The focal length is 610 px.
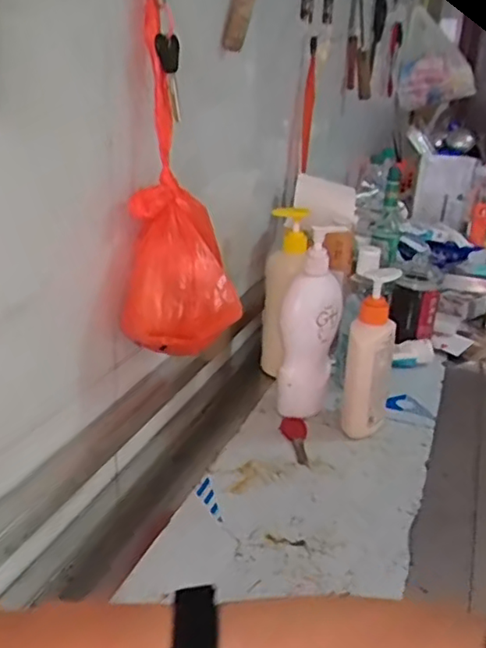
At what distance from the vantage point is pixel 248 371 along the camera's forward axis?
0.842 metres

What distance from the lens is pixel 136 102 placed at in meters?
0.502

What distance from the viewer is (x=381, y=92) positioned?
59.47 inches

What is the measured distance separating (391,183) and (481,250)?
0.431m

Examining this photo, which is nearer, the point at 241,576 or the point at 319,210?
the point at 241,576

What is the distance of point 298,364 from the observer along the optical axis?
692 millimetres

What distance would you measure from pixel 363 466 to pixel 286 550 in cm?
14.7

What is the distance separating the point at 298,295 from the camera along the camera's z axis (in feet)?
2.241

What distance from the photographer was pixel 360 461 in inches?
25.68

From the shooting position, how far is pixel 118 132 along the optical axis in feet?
1.618

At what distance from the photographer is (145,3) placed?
47.4 cm

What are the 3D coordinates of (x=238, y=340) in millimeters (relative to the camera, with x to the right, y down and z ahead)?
(-7, 23, 861)

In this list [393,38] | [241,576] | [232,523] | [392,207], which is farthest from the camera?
[393,38]

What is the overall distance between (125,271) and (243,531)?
254 mm

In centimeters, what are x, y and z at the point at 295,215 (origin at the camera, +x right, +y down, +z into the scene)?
(6.5, -13.4, 75.3)

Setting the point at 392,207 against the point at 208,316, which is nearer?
the point at 208,316

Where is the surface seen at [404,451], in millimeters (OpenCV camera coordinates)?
(175, 138, 671)

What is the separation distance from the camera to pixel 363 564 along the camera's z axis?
0.521 m

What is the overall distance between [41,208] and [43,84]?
0.084 m

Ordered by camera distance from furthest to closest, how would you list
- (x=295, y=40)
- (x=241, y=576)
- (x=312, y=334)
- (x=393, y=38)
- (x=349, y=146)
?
(x=393, y=38) → (x=349, y=146) → (x=295, y=40) → (x=312, y=334) → (x=241, y=576)

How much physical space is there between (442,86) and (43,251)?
1.531 metres

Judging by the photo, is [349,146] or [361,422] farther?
[349,146]

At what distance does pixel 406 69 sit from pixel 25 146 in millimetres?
1579
